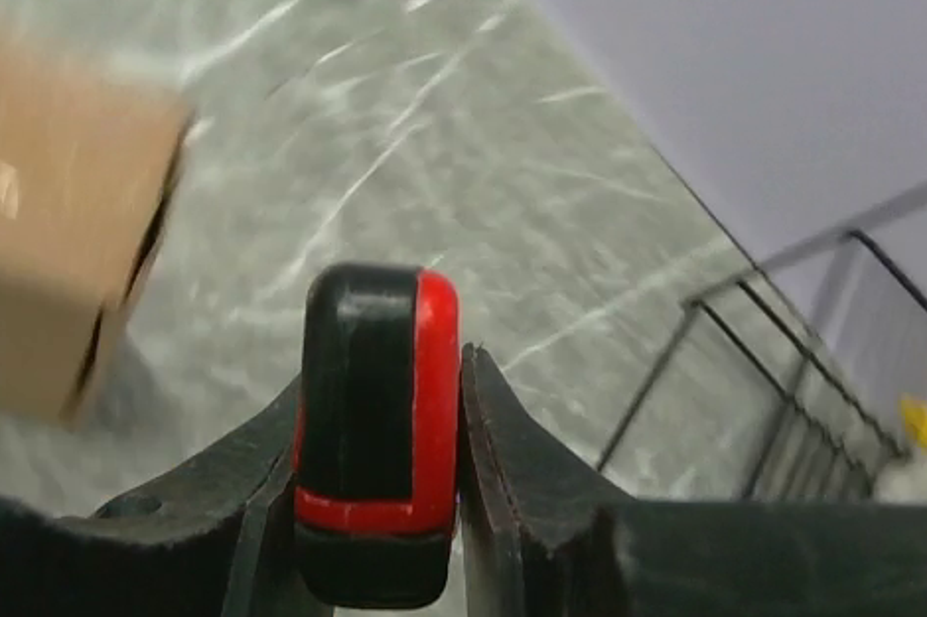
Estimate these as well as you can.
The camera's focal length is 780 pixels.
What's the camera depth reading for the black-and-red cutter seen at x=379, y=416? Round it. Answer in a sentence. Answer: Its depth is about 4 inches.
